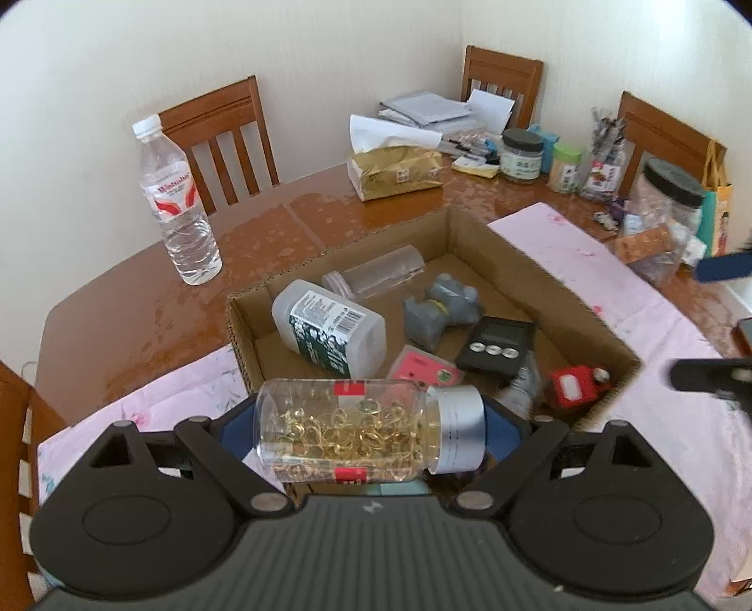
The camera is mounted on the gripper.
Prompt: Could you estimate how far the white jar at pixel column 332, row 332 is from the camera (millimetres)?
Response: 244 mm from the camera.

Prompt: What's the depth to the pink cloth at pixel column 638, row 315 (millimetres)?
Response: Roughly 316 mm from the viewpoint.

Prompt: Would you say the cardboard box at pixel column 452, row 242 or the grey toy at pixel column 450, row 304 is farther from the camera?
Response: The more distant is the cardboard box.

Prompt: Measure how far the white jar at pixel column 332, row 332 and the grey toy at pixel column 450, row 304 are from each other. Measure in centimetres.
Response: It's about 10.5 cm.

